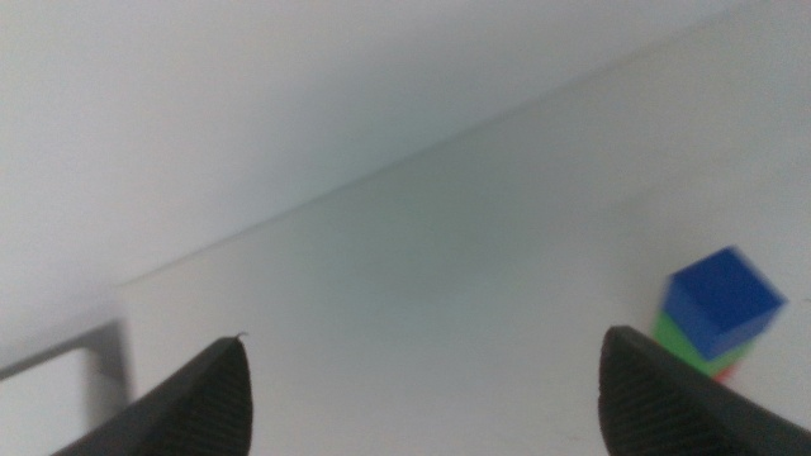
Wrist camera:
From the viewpoint of this photo, the blue cube is 36.4cm away.
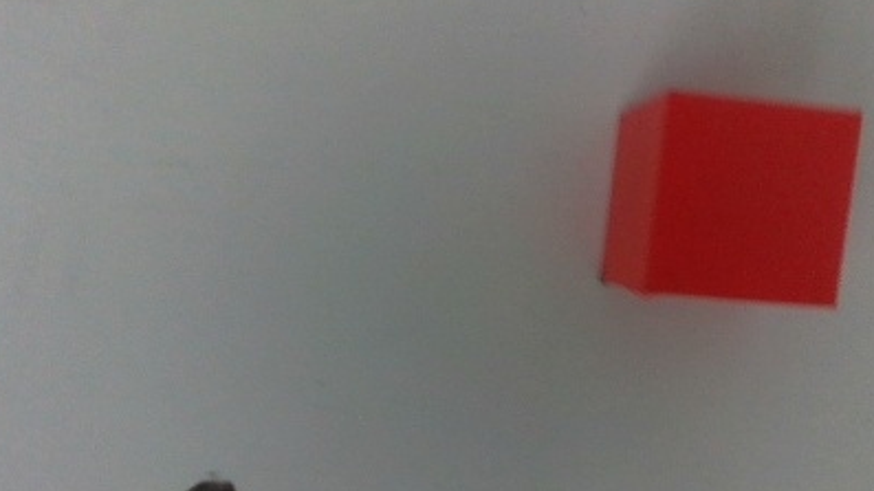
From the viewpoint of this photo, the red cube is 24.0cm away.
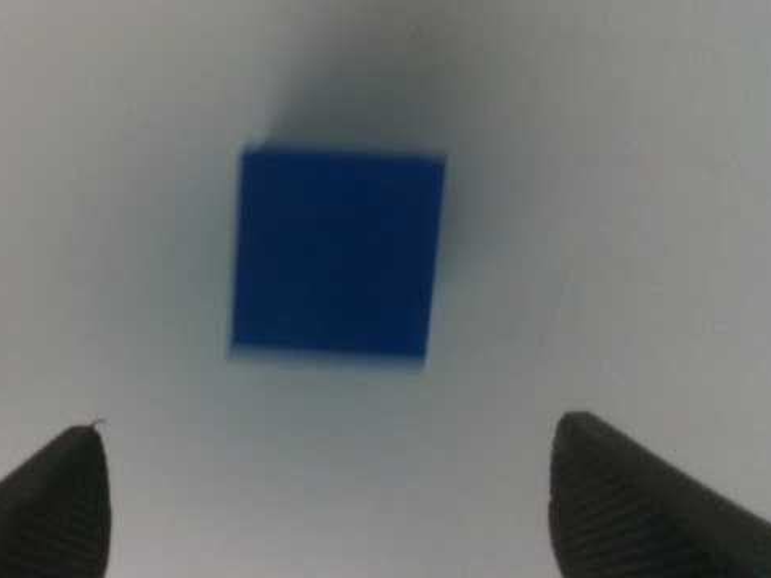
From the viewpoint of this photo, the cube is 17.1cm away.
